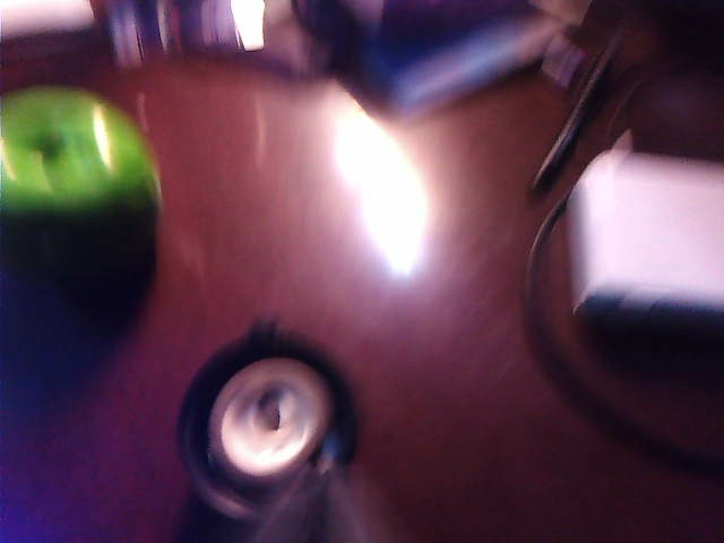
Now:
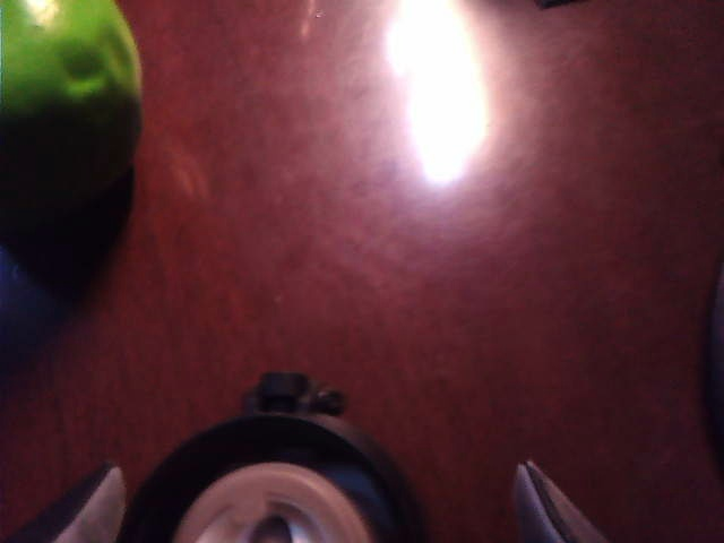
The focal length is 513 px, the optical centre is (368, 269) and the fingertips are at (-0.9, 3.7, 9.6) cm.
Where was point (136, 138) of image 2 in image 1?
[155, 230]
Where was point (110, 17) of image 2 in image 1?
[141, 158]
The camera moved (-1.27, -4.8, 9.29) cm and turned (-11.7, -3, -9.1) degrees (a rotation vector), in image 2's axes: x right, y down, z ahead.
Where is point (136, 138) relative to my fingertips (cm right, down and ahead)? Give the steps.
Same point in image 1: (155, 230)
Lens distortion: small
Without the rotation = (155, 230) rotated by (11.7, 3, 9.1) degrees = (195, 91)
Parallax in x = 195 - 136 = 59 px
Pixels from centre = 195 - 368 = -173 px
Depth = (focal length * move right - pixels from centre * move ahead) / parallax = (513 * (-1.27) - (-173) * 9.29) / 59 = (-651.51 - (-1607.17)) / 59 = 955.66 / 59 = 16.2 cm
Right of the camera = (x - centre x) * depth / focal length = (136 - 368) * 16.2 / 513 = -7.3 cm
Down from the camera = (y - centre y) * depth / focal length = (138 - 269) * 16.2 / 513 = -4.1 cm
Offset = (right, down, depth) - fingertips = (-7.3, -4.1, 16.2) - (-0.9, 3.7, 9.6) = (-6.4, -7.8, 6.6) cm
Between the fingers? no
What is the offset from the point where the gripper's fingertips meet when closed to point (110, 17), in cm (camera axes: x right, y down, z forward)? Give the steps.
Same point in image 1: (141, 158)
Lens distortion: small
Without the rotation = (141, 158) rotated by (11.7, 3, 9.1) degrees = (187, 10)
Parallax in x = 187 - 110 = 77 px
Pixels from centre = 187 - 368 = -181 px
Depth = (focal length * move right - pixels from centre * move ahead) / parallax = (513 * (-1.27) - (-181) * 9.29) / 77 = (-651.51 - (-1681.49)) / 77 = 1029.98 / 77 = 13.4 cm
Right of the camera = (x - centre x) * depth / focal length = (110 - 368) * 13.4 / 513 = -6.7 cm
Down from the camera = (y - centre y) * depth / focal length = (17 - 269) * 13.4 / 513 = -6.6 cm
Offset = (right, down, depth) - fingertips = (-6.7, -6.6, 13.4) - (-0.9, 3.7, 9.6) = (-5.8, -10.3, 3.8) cm
Between the fingers? no
